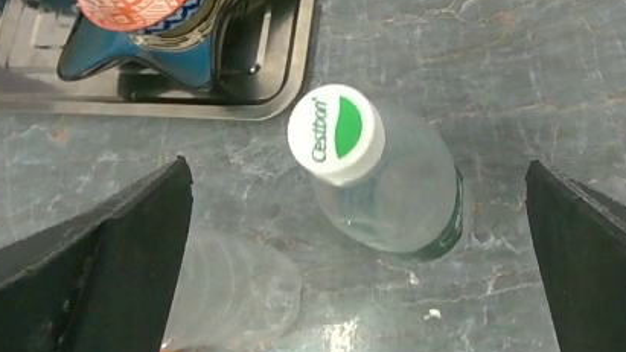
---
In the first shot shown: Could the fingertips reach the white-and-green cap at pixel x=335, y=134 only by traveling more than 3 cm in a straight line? yep
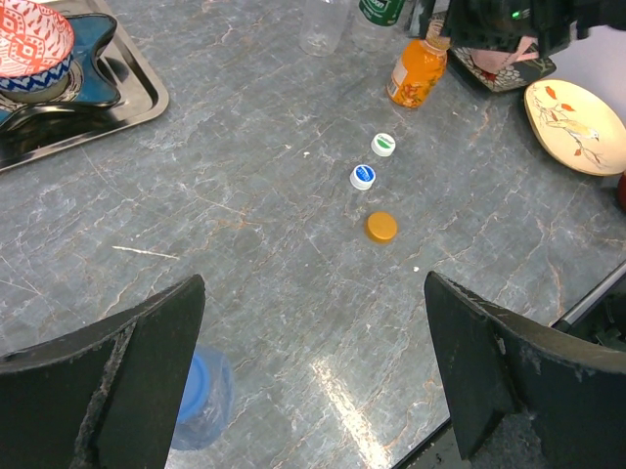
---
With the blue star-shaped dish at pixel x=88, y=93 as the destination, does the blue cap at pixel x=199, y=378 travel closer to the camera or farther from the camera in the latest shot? farther
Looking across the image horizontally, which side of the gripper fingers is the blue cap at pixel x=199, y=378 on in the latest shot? left
